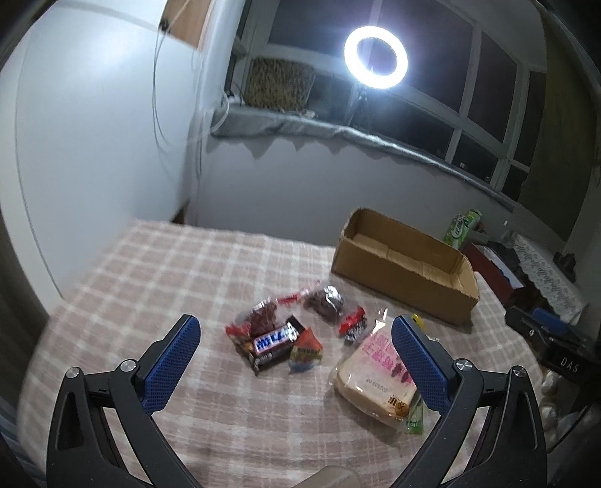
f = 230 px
Query: Which of the point at (288,292) and the point at (111,323) is the camera farther from?
Result: point at (288,292)
Query: Which of the point at (472,207) and the point at (378,382) is the camera farther from?
Result: point at (472,207)
Query: Which of the point at (198,132) and the point at (263,78) is the camera farther from?
Result: point at (263,78)
Query: Please tell me the depth of the point at (233,70) as seen from the camera. Report lengths in cm. Leave out the unit.
Result: 100.1
